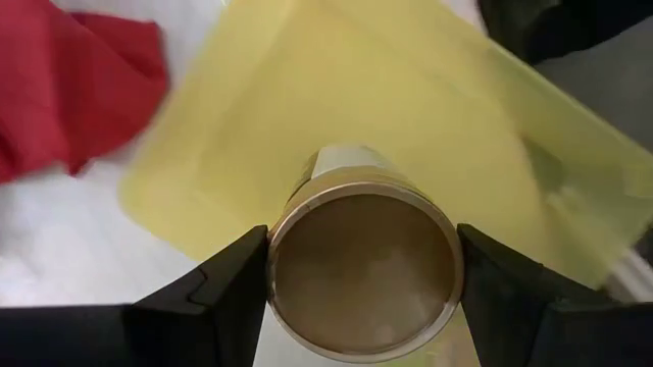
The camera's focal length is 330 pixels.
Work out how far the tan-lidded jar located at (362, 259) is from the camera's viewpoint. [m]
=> about 0.100 meters
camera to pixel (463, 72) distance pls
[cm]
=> about 23.6 centimeters
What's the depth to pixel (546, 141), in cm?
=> about 23.1 centimeters
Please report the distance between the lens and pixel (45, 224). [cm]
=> about 24.8 centimeters
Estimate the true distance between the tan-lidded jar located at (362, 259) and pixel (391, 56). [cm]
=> about 18.2 centimeters
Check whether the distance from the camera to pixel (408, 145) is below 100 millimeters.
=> no
